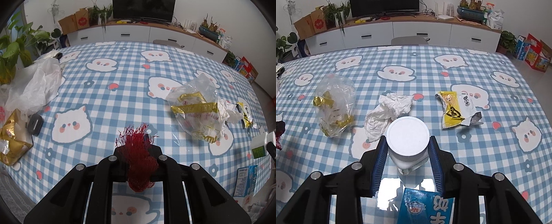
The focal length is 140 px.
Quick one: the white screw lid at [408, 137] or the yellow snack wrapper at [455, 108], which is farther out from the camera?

The yellow snack wrapper.

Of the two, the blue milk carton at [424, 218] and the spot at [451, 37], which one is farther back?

The spot at [451, 37].

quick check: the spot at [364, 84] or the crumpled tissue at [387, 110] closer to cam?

The crumpled tissue at [387, 110].

